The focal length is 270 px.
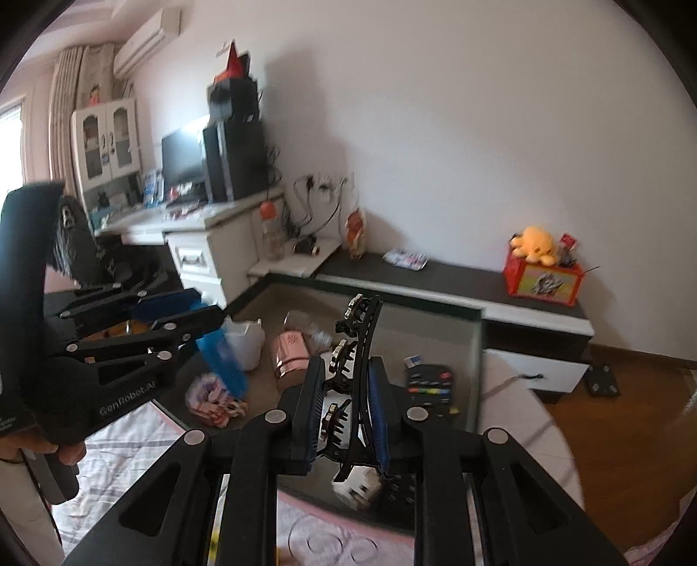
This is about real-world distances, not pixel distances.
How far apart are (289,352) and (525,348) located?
0.946m

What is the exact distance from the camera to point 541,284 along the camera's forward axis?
842 mm

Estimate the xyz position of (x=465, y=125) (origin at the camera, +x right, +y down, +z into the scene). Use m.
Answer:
(0.489, -0.690, 0.830)

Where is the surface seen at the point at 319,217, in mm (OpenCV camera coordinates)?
(-115, -394, 1272)

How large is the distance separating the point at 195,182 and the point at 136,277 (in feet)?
2.470

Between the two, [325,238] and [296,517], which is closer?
[296,517]

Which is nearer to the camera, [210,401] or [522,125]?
[210,401]

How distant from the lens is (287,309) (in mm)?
370

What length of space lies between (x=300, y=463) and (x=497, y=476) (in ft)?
0.167

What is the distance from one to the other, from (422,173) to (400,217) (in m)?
0.225

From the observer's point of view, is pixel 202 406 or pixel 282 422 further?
pixel 202 406

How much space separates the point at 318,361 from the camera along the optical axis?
4.42 inches

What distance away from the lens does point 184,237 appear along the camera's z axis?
0.925m

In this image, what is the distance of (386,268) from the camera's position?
1.133 m

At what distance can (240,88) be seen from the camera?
839 mm

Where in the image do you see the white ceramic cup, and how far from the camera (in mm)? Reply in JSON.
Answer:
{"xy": [246, 338], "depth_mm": 257}

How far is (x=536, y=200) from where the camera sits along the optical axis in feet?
2.825

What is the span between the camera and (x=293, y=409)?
81 mm
